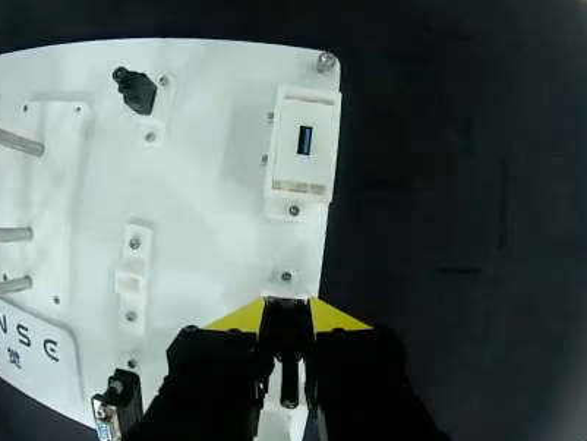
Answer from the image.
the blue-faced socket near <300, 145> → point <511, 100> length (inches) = 6.0
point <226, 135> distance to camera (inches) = 5.7
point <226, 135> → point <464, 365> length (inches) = 7.7
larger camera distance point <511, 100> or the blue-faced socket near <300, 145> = point <511, 100>
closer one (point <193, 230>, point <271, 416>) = point <271, 416>
